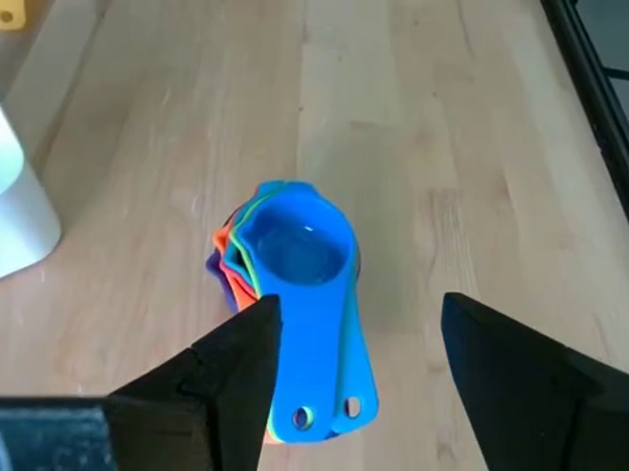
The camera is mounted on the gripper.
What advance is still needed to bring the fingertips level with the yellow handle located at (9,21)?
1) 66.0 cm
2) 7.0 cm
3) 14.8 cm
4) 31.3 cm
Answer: 4)
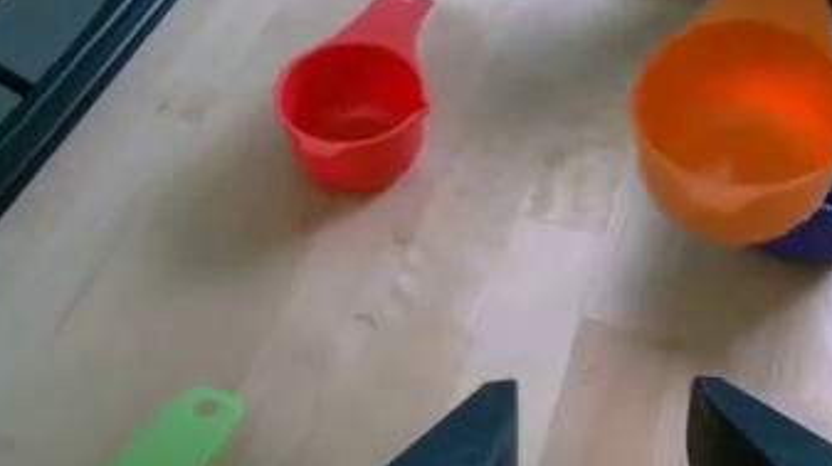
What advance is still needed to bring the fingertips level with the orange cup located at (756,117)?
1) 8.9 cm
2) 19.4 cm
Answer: 2)
